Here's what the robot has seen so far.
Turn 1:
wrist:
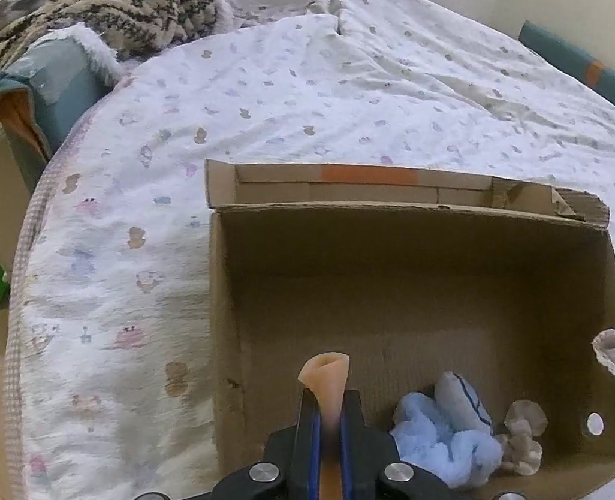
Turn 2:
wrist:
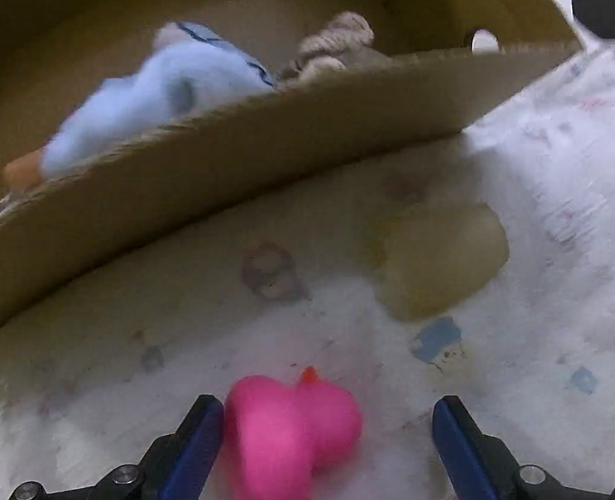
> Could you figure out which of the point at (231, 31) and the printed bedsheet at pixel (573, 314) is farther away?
The point at (231, 31)
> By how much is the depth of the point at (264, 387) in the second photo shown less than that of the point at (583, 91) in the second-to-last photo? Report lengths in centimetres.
72.1cm
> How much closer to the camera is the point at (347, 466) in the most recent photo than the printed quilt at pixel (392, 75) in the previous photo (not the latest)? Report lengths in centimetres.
64.1cm
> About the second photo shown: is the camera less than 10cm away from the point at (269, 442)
Yep
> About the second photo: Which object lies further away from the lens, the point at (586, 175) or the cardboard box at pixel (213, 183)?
The point at (586, 175)
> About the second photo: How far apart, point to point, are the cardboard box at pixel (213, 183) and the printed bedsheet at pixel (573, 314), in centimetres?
14.3cm
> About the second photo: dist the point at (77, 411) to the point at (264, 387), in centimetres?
8.5cm
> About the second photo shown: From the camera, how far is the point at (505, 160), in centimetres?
15.7cm
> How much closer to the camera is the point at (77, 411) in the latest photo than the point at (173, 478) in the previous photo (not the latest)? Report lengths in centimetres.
9.8cm
